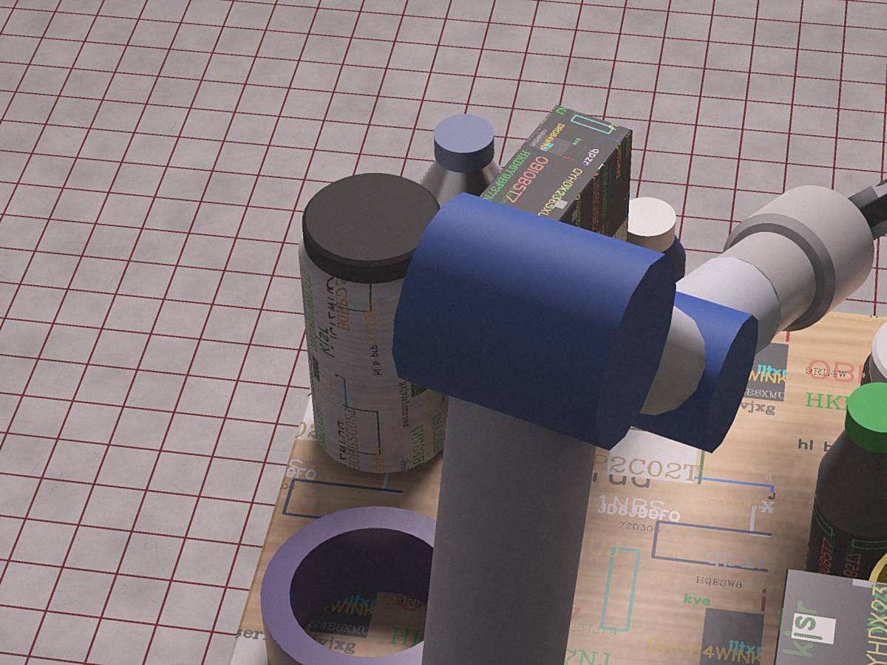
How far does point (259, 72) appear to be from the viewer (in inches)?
93.71

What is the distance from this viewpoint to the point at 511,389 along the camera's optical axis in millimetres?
664

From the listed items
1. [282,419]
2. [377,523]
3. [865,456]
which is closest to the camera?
[865,456]

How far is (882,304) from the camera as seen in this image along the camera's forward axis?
210.7cm

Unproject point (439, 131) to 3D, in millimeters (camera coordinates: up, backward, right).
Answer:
(100, -1112, -2)

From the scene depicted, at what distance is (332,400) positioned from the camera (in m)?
1.116

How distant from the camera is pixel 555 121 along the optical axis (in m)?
1.070

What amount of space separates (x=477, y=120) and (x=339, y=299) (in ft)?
0.413

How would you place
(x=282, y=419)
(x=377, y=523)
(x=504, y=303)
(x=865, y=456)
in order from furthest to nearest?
(x=282, y=419), (x=377, y=523), (x=865, y=456), (x=504, y=303)

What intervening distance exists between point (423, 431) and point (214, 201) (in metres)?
1.139

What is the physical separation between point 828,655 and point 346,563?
0.284 meters

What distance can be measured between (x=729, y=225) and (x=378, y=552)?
1178mm

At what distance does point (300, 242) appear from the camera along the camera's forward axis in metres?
1.083

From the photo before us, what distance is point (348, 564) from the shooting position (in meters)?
1.075

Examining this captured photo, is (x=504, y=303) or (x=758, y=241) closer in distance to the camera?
(x=504, y=303)

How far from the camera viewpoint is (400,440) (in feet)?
3.695

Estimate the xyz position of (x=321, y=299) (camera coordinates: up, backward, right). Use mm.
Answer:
(16, -1069, -58)

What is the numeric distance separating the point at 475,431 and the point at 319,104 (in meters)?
1.680

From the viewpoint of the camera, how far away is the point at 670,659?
1.061 meters

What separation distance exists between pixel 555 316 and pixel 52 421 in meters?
1.426

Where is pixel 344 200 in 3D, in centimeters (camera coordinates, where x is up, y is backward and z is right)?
(6.3, -107.6, -4.8)

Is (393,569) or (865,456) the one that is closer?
(865,456)
